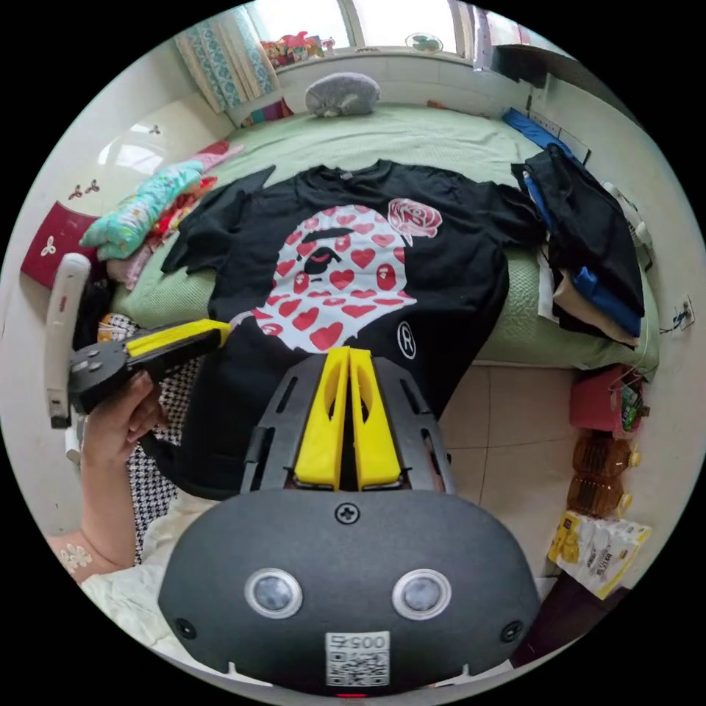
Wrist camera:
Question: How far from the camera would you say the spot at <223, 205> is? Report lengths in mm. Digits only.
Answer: 418

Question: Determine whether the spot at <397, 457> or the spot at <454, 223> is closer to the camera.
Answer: spot at <397, 457>

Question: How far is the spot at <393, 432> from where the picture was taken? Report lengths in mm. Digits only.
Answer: 72

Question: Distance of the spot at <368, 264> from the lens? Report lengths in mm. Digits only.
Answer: 306

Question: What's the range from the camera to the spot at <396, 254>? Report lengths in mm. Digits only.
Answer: 299

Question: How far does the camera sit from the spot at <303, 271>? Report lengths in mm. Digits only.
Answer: 329

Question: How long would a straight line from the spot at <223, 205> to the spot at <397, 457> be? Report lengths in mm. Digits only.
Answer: 694

